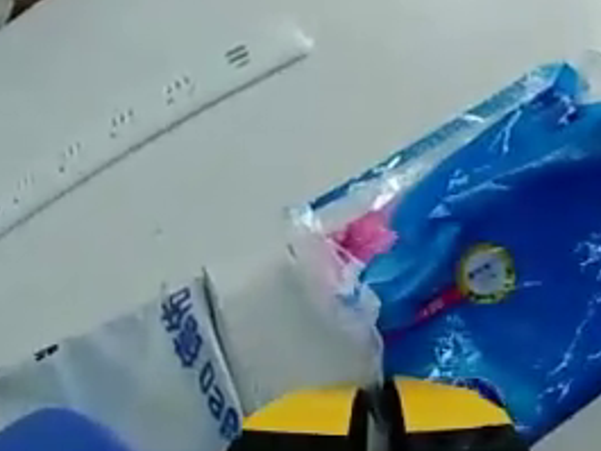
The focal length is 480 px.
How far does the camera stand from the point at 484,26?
231 millimetres

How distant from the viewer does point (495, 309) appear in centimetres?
12.9

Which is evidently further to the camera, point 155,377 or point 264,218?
point 264,218

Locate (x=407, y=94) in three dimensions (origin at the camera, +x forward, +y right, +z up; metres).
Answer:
(0.217, 0.050, 0.062)

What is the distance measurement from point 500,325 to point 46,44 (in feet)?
1.84

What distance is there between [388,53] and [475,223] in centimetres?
13.9

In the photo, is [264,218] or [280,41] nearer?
[264,218]

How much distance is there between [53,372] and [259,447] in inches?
4.92

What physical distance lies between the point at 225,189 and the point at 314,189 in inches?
1.75

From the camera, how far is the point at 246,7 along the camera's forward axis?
0.33 metres

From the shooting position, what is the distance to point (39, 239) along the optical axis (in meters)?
0.25

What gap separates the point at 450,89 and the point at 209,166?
0.12 metres

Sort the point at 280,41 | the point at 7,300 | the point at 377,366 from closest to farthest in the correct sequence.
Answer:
the point at 377,366
the point at 7,300
the point at 280,41

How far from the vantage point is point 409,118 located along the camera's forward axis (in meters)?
0.21

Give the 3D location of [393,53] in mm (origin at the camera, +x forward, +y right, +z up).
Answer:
(240, 48, 91)

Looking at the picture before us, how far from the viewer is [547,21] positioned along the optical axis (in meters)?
0.22

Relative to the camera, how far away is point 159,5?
0.41m

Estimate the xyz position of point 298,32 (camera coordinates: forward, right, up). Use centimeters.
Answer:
(28.4, -0.3, 12.0)

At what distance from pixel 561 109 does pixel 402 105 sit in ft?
0.28

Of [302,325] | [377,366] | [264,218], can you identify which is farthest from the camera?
[264,218]

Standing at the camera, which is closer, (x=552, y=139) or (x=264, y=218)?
(x=552, y=139)

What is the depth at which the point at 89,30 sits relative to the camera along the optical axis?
1.453 feet

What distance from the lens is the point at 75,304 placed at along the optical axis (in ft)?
0.68
